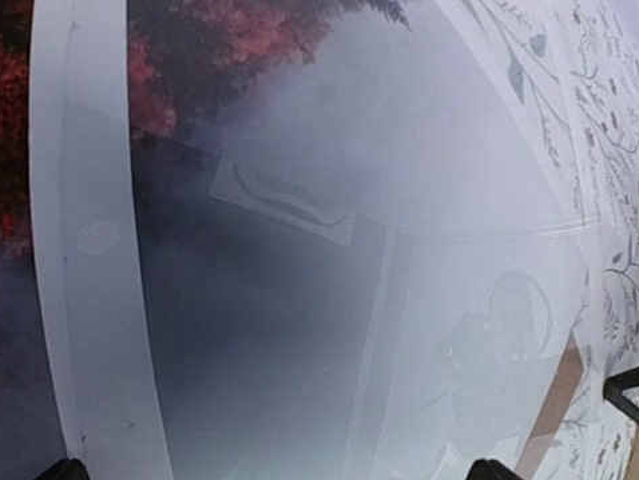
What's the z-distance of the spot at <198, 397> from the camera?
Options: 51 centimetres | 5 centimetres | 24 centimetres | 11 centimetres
11 centimetres
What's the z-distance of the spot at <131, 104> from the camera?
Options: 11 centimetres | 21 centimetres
11 centimetres
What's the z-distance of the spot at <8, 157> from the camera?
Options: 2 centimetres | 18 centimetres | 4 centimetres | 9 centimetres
9 centimetres
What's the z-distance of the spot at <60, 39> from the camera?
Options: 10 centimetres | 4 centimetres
10 centimetres
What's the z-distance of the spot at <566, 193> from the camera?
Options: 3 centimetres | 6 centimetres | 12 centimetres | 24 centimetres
24 centimetres
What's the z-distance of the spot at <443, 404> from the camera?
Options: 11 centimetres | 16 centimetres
16 centimetres
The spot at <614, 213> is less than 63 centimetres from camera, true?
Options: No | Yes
Yes
